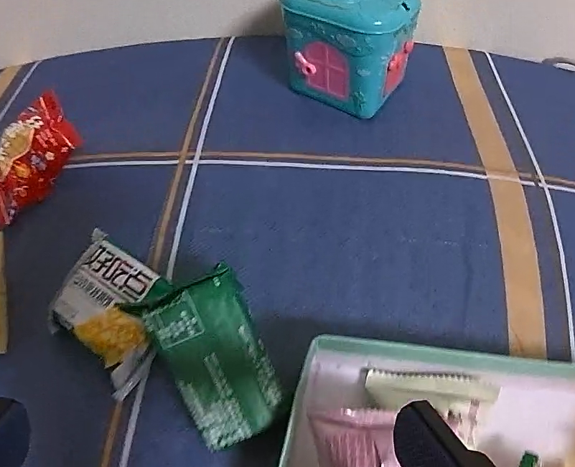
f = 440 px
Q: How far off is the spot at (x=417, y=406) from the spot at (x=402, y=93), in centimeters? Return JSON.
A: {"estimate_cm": 27.5}
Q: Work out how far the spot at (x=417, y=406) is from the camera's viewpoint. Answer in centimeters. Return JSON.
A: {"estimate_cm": 9.9}
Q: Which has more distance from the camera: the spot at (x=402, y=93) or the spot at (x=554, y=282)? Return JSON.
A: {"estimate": "spot at (x=402, y=93)"}
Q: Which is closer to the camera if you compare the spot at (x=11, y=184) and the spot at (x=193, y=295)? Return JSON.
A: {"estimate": "spot at (x=193, y=295)"}
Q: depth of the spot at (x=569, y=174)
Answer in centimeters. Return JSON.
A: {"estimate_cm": 28.0}
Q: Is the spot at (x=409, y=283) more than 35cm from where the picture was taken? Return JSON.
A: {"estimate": false}
